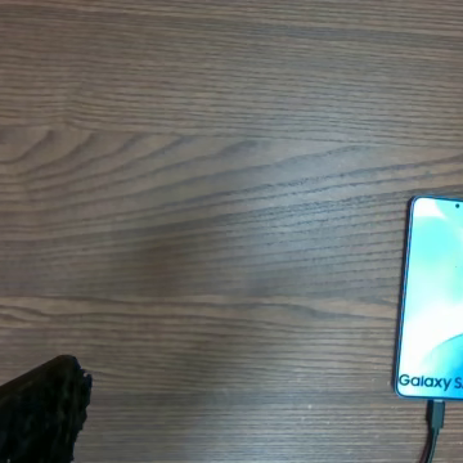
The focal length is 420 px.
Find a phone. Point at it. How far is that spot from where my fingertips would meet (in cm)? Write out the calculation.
Where the fingertips would meet: pixel (285, 380), depth ≈ 9.5 cm
Phone: pixel (449, 274), depth ≈ 33.0 cm
Ahead = object depth − fingertip depth = 33.0 − 9.5 = 23.5 cm
Right of the fingertips ≈ 12.8 cm
Down from the fingertips ≈ 0.0 cm
Straight-line distance = √(ahead² + right² + down²) = √(23.5² + 12.8² + 0.0²) = 26.8 cm
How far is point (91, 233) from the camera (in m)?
0.308
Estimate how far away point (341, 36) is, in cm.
33.1
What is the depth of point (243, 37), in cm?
32.2
